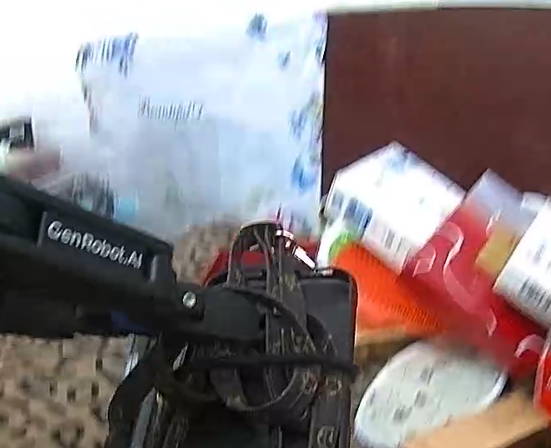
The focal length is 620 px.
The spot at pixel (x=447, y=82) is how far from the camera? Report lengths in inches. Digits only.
18.8

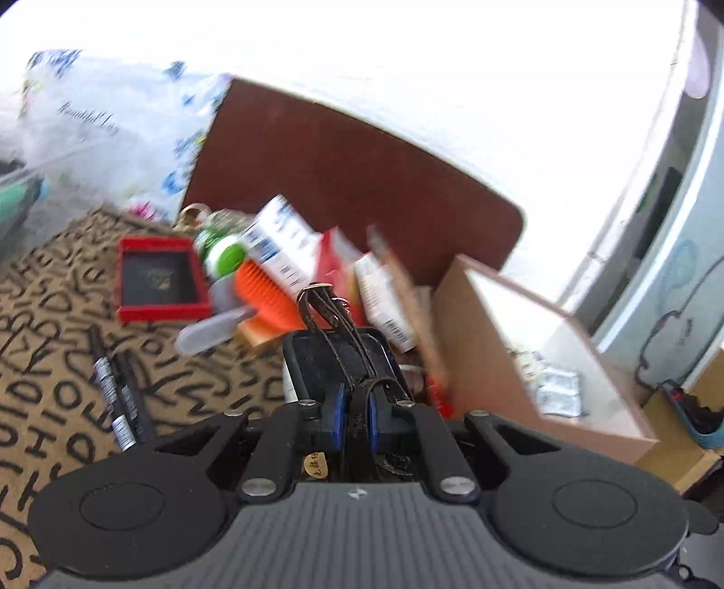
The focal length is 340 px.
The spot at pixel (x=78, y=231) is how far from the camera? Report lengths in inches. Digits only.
12.2

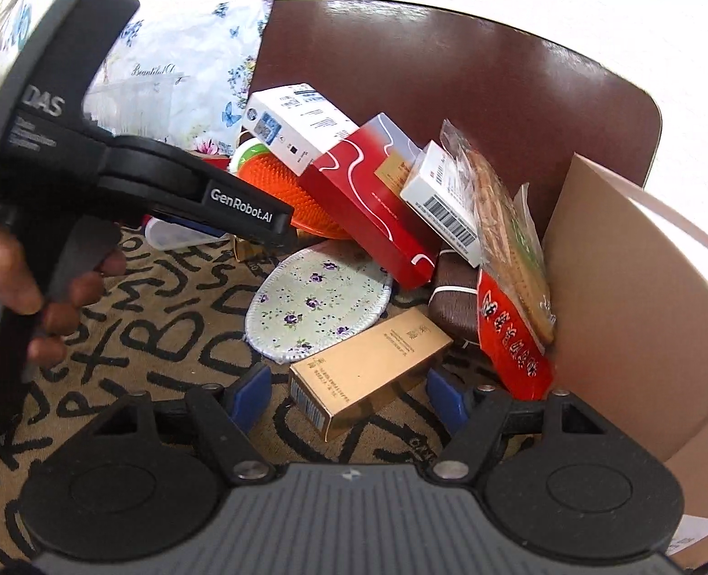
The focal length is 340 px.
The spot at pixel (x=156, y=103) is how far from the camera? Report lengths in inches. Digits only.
15.6

